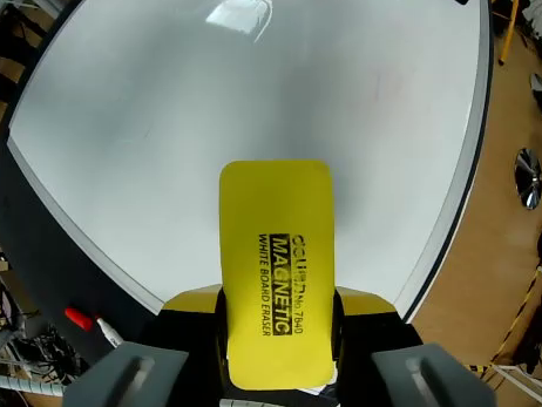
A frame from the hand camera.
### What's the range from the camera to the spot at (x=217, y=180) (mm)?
191

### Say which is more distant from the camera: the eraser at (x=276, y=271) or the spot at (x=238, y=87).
spot at (x=238, y=87)

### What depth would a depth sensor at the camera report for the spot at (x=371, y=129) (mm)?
182

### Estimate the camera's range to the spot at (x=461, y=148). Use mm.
176

